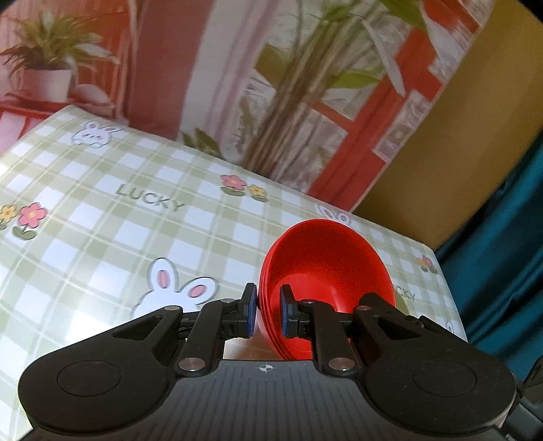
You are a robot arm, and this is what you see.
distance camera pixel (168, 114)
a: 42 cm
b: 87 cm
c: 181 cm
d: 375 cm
a: 42 cm
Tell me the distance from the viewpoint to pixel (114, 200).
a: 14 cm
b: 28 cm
b: 28 cm
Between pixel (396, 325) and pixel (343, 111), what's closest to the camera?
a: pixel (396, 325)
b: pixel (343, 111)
a: pixel (396, 325)
